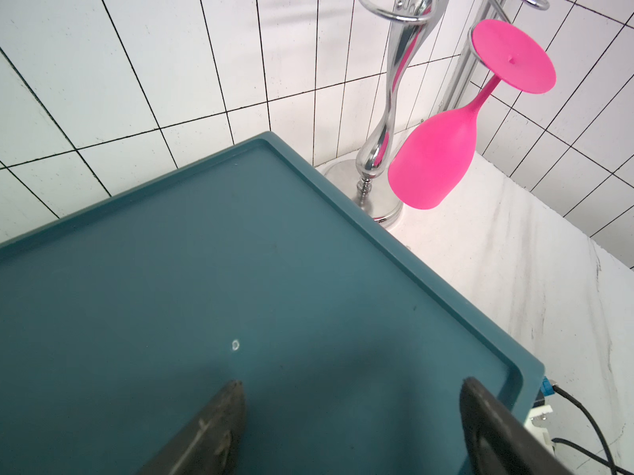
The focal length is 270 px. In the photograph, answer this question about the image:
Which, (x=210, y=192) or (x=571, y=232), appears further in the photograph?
(x=571, y=232)

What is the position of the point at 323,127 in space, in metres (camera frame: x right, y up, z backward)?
(0.014, 0.178, -0.462)

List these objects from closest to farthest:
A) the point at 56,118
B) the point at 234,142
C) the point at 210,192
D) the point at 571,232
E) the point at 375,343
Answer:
the point at 375,343, the point at 210,192, the point at 56,118, the point at 234,142, the point at 571,232

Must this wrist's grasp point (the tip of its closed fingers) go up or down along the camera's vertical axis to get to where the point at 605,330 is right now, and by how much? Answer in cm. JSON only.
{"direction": "down", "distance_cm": 7.8}

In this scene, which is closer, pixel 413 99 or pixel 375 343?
pixel 375 343

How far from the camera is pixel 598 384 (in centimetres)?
30.8

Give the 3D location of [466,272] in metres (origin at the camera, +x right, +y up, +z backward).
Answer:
(0.232, -0.051, -0.390)

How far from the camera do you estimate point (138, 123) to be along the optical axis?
0.312 m

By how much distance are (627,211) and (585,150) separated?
12.3 centimetres

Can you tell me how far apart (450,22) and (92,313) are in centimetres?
60.0

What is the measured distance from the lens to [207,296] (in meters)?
0.122

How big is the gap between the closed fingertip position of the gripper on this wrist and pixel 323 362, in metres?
0.016

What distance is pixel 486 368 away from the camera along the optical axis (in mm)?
110

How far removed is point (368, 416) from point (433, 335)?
1.70 inches

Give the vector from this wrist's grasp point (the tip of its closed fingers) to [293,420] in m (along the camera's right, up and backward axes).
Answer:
(-0.019, -0.010, -0.002)

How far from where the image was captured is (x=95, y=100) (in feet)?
0.921

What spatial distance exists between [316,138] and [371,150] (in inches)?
4.85

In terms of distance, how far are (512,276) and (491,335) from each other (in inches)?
14.18

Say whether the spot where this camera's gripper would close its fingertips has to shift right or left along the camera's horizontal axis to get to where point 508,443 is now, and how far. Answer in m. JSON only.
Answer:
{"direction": "right", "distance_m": 0.036}

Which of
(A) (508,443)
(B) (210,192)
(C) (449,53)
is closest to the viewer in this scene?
(A) (508,443)

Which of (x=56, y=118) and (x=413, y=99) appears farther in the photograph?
(x=413, y=99)

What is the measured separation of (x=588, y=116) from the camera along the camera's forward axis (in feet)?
1.335

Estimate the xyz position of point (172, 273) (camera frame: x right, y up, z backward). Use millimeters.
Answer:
(-64, -15, -128)

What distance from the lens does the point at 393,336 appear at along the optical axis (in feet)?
0.375

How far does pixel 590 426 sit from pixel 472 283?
0.200 m

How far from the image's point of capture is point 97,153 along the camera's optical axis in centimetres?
31.0

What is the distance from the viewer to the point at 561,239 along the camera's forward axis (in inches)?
17.12
